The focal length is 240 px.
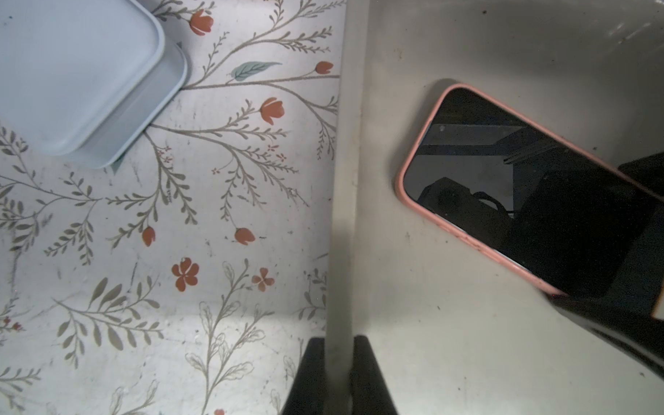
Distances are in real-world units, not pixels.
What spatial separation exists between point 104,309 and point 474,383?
0.208m

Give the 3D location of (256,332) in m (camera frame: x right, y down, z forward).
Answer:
(-0.043, 0.067, 0.139)

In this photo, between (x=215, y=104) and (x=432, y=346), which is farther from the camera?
(x=215, y=104)

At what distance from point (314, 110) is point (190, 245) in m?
0.107

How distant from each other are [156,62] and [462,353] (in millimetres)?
218

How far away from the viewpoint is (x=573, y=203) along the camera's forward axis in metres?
0.130

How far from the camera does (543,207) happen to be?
5.13 inches

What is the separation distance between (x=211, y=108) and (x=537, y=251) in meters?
0.203

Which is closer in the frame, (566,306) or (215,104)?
(566,306)

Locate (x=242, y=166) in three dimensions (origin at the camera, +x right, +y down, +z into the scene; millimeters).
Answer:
(-55, -23, 151)

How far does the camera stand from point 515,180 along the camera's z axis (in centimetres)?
13.3

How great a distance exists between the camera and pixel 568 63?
0.481ft

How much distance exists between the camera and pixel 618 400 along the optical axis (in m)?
0.120

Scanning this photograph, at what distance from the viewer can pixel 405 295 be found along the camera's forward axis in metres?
0.135

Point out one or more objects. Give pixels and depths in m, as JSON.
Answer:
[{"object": "pink-cased phone", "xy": [514, 189], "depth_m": 0.132}]

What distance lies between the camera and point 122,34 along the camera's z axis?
13.0cm

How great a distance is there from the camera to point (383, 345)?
13.4cm
